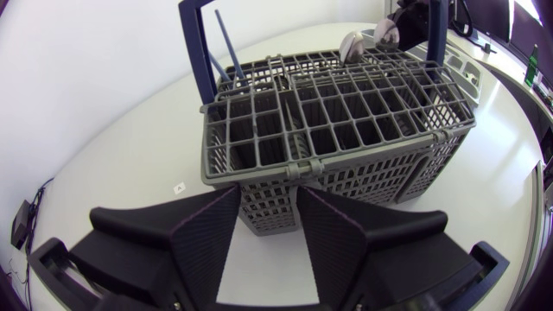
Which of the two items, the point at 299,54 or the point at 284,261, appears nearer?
the point at 284,261

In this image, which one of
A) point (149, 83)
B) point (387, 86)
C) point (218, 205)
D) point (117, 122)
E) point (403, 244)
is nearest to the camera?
point (403, 244)

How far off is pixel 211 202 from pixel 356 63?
0.17 m

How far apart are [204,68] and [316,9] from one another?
79.8cm

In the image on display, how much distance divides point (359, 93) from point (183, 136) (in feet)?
0.97

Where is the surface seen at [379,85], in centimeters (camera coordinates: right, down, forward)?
(9.6, -4.7, 14.5)

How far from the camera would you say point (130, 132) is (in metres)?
0.38

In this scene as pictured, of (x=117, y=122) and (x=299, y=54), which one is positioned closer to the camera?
(x=299, y=54)

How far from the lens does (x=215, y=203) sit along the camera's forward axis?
7.2cm

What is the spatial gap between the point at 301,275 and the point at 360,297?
14.5 cm

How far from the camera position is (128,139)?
36.4 cm

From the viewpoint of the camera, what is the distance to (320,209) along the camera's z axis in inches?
2.88

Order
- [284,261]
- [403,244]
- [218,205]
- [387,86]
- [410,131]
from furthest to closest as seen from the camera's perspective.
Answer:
[284,261], [387,86], [410,131], [218,205], [403,244]

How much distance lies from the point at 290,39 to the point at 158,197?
0.58 m

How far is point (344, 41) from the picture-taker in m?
0.17

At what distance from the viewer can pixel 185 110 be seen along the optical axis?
0.39 metres

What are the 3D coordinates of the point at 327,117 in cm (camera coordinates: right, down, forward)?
(3.8, -1.5, 12.4)

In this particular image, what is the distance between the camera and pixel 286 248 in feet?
0.58

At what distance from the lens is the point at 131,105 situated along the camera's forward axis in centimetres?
47.6

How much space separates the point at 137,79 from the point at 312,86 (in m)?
0.53

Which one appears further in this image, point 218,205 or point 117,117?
point 117,117

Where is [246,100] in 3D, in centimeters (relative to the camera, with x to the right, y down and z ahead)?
(-1.6, -3.0, 14.1)

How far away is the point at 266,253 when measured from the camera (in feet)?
0.58
